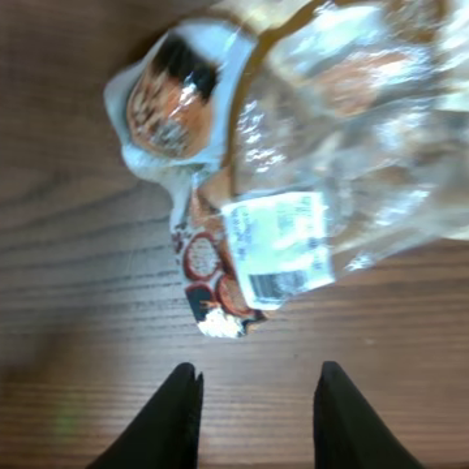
> Along the approach vector, what's the offset from the TCP to the barcode at (279, 285), in centimeters?
7.6 cm forward.
> Must the jaws be moved left so they line up with the barcode at (279, 285)? Yes or no?
No
